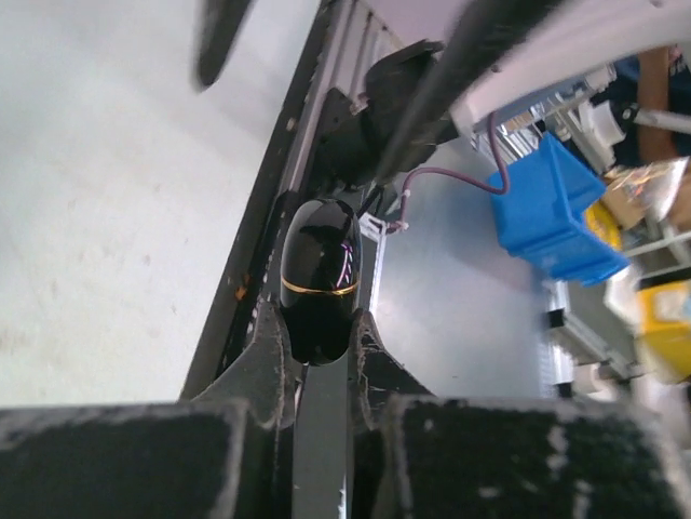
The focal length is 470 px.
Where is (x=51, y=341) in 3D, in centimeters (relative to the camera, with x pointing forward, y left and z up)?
(26.4, 17.1, -4.7)

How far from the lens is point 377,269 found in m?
0.49

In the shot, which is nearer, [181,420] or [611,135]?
[181,420]

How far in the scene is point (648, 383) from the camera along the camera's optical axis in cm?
87.2

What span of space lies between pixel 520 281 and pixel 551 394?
0.556 feet

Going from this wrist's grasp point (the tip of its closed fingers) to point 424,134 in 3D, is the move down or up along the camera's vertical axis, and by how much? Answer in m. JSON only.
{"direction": "up", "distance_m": 0.060}

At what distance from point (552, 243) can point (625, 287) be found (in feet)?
13.00

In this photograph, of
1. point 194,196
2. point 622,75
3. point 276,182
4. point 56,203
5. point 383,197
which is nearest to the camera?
point 56,203

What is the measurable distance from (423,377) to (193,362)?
0.25 metres

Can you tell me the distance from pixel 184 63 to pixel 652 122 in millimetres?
1267

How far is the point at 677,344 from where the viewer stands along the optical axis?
12.617ft

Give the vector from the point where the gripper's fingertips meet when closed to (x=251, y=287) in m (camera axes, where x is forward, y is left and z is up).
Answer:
(0.232, 0.072, -0.005)

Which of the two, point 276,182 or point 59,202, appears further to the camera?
point 276,182

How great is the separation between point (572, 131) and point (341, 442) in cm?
113.6

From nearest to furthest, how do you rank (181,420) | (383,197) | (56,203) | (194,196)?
(181,420) < (56,203) < (194,196) < (383,197)

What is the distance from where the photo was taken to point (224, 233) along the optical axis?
373 millimetres

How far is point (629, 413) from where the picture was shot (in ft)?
0.11

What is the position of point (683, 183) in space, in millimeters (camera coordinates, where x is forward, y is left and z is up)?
(3876, -2802, 631)

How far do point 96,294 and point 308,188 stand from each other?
0.22 m

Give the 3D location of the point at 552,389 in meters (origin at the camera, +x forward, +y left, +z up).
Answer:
(0.678, -0.300, -0.189)

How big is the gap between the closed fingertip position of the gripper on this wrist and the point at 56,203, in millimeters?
235

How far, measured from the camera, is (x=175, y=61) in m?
0.40

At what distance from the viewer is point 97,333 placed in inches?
11.15

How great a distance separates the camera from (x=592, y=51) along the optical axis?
0.34 meters

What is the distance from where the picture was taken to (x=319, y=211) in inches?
5.50

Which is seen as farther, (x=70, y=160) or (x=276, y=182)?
(x=276, y=182)

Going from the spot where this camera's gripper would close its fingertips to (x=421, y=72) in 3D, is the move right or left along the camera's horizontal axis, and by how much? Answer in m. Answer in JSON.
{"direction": "right", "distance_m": 0.068}
